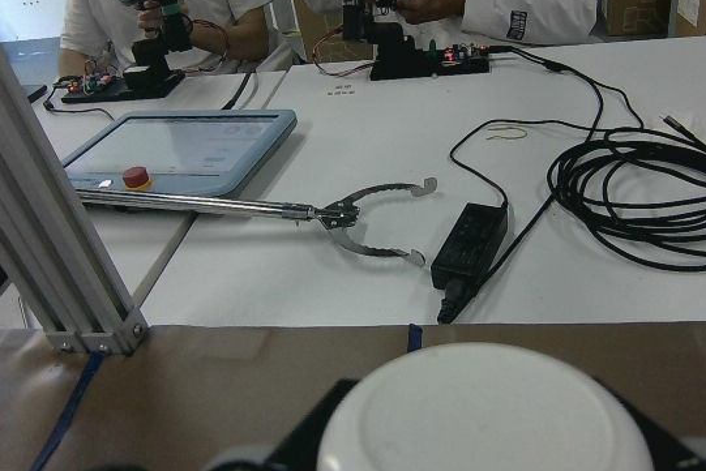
Operator: How wide is the power adapter at [465, 257], for grasping purposes? No need to be exact.
Robot: I'd put it at 5 cm.
Operator: How far is the power adapter at [465, 257] from where the picture was taken? No need to be exact.
Robot: Looks like 58 cm.
Operator: For the log: distance between the tablet at [196, 153] and the power adapter at [465, 257]? No need to be exact.
Robot: Roughly 42 cm in a straight line.
